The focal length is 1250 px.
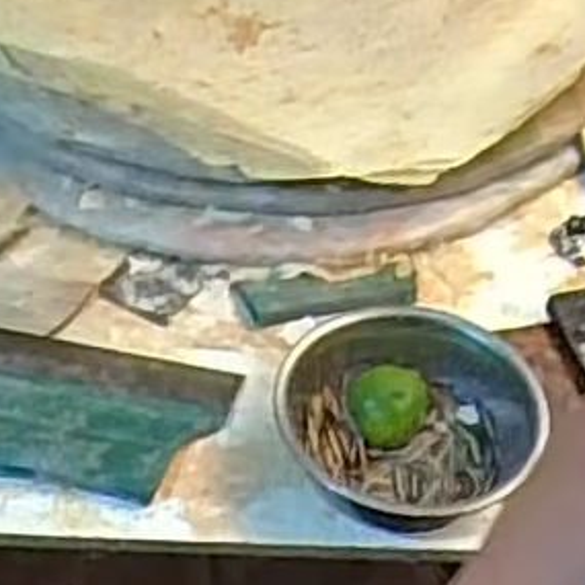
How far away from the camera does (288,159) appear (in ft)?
3.034

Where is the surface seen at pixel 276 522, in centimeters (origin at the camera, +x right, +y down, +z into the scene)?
(-1.0, 14.6, 79.1)

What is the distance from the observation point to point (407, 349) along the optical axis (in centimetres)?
85.5

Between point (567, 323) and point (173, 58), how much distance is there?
0.362m

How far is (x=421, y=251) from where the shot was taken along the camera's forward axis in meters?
0.965

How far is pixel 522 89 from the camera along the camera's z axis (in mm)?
976

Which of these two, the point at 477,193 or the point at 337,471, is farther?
the point at 477,193

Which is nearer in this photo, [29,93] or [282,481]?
[282,481]

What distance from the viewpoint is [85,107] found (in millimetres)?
962

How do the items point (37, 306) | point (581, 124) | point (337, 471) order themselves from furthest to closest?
point (581, 124), point (37, 306), point (337, 471)

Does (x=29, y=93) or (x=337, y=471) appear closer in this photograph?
(x=337, y=471)

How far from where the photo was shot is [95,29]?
1.020m

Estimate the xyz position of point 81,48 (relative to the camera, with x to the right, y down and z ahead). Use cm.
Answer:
(-17.0, -19.5, 101.2)

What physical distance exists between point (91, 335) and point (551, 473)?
1.608 feet

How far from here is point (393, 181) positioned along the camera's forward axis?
37.16 inches

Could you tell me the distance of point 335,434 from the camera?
828mm

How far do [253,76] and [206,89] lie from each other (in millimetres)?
45

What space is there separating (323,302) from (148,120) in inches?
7.50

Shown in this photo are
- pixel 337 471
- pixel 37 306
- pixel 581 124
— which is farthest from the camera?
pixel 581 124

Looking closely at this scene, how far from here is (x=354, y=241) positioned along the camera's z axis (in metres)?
0.944

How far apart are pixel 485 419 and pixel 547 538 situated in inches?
15.46

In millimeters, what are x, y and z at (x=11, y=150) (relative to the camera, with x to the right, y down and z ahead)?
(-222, -112, 986)

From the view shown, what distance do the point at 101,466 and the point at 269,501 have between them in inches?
4.38
